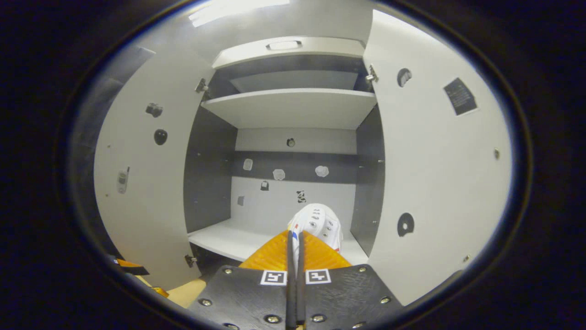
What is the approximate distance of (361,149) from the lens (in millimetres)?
454

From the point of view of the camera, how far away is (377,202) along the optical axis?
0.270m

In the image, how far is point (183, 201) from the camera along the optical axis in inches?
11.67

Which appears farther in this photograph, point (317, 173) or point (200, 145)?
point (317, 173)

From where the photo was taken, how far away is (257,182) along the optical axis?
22.60 inches

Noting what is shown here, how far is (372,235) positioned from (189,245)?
0.475 m

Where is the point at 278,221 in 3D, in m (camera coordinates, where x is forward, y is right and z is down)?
(0.552, -0.060, 0.241)

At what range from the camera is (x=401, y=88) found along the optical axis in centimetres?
14.3

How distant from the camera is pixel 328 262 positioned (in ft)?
0.265

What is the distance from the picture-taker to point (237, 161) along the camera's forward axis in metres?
0.591

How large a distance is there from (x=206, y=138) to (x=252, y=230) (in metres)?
0.411

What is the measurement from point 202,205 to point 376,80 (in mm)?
613

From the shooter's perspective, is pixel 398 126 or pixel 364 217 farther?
pixel 364 217

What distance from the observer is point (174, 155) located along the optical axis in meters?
0.266

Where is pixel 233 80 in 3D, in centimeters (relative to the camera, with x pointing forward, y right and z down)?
(43.2, -22.9, -38.2)

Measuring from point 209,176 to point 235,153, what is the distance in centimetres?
18.8

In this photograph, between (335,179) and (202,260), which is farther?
(335,179)

